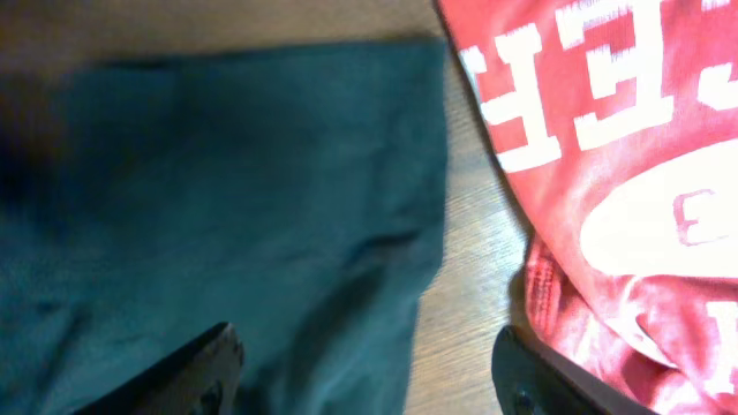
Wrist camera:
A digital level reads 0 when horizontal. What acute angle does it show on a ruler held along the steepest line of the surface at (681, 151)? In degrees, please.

17 deg

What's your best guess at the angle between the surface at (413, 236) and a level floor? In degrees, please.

1 deg

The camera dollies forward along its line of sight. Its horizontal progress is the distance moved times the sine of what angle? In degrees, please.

15 deg

